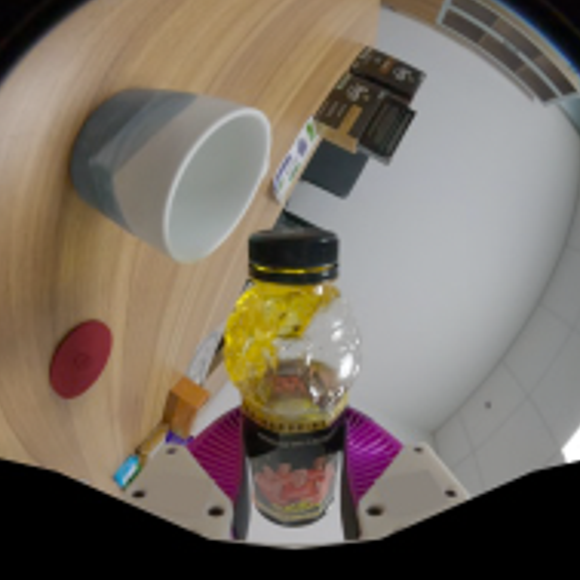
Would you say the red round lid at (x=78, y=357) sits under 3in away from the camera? No
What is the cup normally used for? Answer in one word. Drinking
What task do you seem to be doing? I seem to be picking up or moving a clear bottle with a black cap.
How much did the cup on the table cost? I can't tell the cup's price from the photo.
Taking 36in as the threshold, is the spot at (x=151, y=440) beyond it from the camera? No
